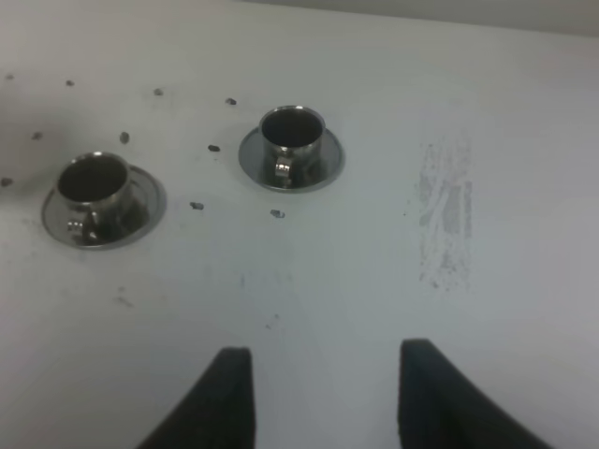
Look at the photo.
Depth to the spot at pixel [48, 46], please. -> 64.0 centimetres
Would the spot at pixel [130, 215] be more than 59 centimetres from the camera in this shot? Answer yes or no. -> no
Which is more close to camera, the spot at pixel [518, 413] or the spot at pixel [117, 202]? -> the spot at pixel [518, 413]
Figure out the depth difference between the spot at pixel [488, 315] and the closer spot at pixel [198, 425] -> 33.3 centimetres
Tell me if the spot at pixel [401, 243] is nearer to the camera than 35 centimetres. Answer yes or no. -> no
